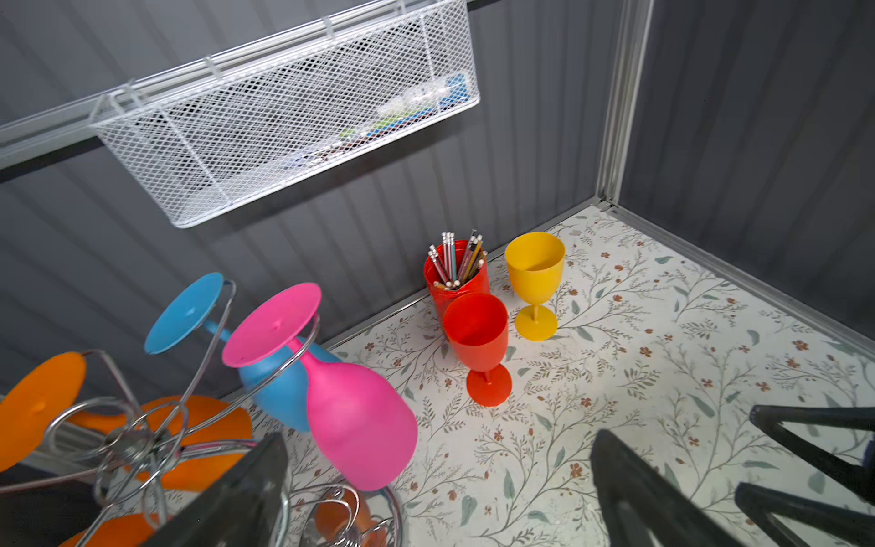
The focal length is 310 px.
> Does the end effector have to travel left to line up with the red pencil cup seen at (x=469, y=289)? Return JSON.
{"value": false}
> How far does the TCP still need to travel forward to reach the level of the red pencil cup seen at (x=469, y=289)? In inches, please. No need to be exact. Return JSON.
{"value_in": 14}
